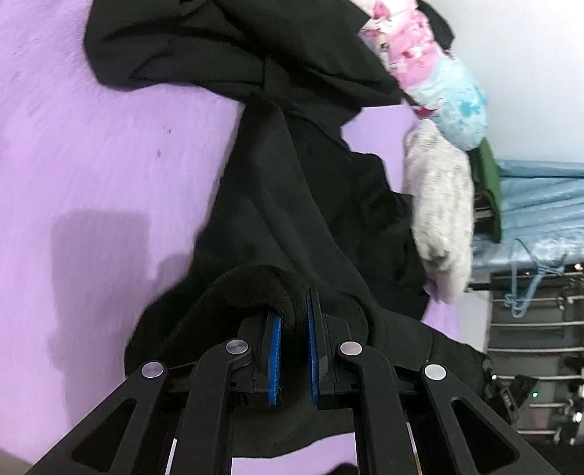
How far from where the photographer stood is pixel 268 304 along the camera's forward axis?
10.3 centimetres

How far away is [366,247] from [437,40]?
851 millimetres

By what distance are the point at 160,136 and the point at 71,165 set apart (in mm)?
93

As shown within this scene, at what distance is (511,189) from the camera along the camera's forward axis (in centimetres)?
110.8

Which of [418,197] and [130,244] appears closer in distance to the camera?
[130,244]

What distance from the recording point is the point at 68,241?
168 millimetres

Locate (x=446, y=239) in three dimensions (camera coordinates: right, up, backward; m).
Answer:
(0.310, -0.004, -0.487)

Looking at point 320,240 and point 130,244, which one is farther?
point 320,240

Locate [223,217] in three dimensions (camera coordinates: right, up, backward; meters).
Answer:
(-0.062, 0.018, -0.242)

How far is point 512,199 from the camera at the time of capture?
106.8 cm

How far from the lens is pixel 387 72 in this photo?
0.360 meters

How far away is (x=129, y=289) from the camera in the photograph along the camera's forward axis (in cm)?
20.3

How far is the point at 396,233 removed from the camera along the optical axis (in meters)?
0.461

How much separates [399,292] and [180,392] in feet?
1.616

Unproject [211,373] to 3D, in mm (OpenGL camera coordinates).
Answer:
(-22, -37, -66)

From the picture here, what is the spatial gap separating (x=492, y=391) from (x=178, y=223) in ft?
1.812

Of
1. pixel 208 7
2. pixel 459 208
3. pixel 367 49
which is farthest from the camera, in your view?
pixel 459 208

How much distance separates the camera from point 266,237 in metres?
0.251

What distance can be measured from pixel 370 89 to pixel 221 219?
0.294 metres

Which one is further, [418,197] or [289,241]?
[418,197]

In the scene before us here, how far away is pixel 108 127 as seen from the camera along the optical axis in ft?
0.635

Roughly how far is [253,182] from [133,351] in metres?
0.189

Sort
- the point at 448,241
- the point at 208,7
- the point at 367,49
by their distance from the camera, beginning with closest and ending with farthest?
the point at 208,7 → the point at 367,49 → the point at 448,241
